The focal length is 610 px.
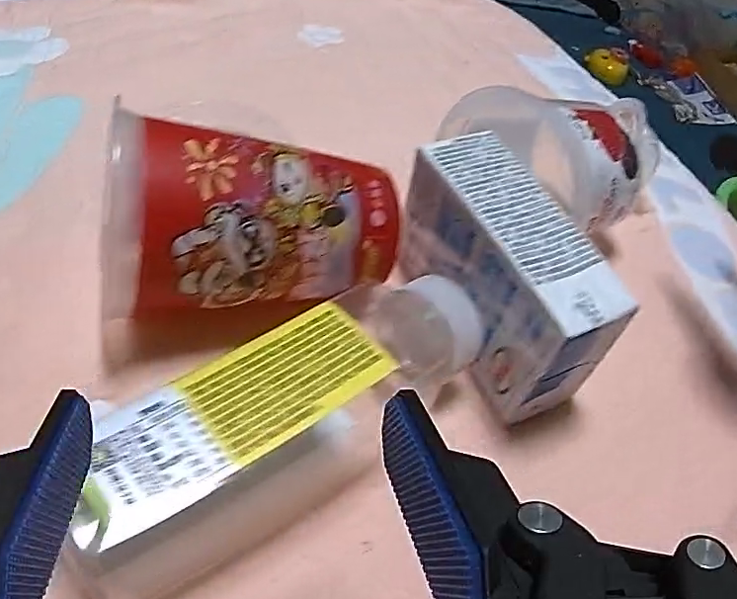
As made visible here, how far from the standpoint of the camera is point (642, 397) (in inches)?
10.73

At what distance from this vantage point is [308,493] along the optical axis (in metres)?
0.209

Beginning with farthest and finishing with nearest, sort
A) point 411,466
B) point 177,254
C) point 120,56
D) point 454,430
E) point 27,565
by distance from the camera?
point 120,56
point 454,430
point 177,254
point 411,466
point 27,565

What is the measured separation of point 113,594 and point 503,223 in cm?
18.8

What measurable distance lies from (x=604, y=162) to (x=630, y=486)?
14.6 centimetres

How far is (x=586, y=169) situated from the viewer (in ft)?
0.852

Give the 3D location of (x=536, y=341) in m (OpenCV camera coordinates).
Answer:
(0.061, 0.016, 0.214)

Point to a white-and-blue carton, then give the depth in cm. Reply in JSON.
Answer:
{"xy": [522, 268], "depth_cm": 21.4}

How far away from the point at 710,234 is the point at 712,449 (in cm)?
18.8

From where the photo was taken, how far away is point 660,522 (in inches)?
8.98

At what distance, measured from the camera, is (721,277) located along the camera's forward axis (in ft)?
1.171

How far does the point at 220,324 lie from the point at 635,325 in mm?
214

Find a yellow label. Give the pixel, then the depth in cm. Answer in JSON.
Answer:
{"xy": [235, 436], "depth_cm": 16.0}

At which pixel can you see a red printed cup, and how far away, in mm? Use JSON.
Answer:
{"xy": [255, 218], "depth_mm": 209}

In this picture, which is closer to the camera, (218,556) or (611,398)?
(218,556)

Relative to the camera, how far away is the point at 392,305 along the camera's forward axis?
23.2 cm

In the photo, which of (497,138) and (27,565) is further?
(497,138)

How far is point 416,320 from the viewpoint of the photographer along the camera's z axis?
22.7cm

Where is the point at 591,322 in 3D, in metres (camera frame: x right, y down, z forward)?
(0.079, 0.009, 0.204)

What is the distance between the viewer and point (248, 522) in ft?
0.644

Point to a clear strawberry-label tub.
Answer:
[581,149]
